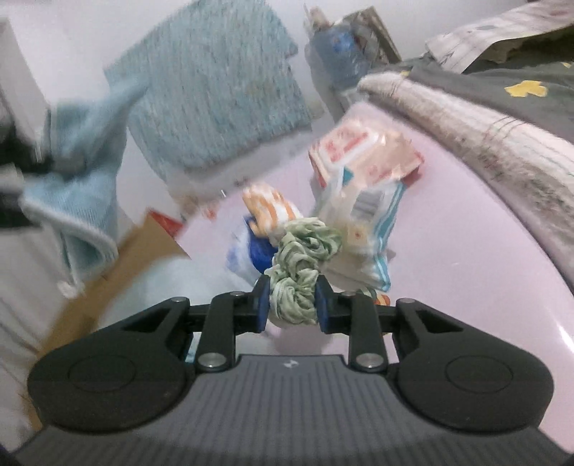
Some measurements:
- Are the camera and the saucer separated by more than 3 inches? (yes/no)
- saucer not found
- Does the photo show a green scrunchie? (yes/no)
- yes
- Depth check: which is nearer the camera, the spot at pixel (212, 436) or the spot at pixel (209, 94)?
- the spot at pixel (212, 436)
